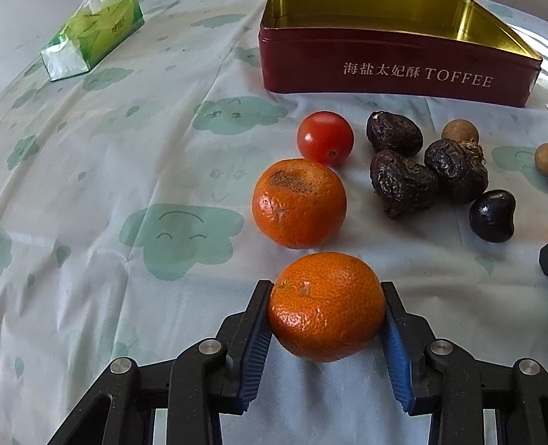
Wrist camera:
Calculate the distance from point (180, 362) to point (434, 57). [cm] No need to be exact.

23 cm.

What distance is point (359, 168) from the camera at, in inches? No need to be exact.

6 in.

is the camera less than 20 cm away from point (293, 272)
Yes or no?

Yes.

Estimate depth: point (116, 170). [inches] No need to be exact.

7 in.

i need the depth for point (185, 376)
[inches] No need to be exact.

3 in.

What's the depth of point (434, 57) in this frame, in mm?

170 mm.

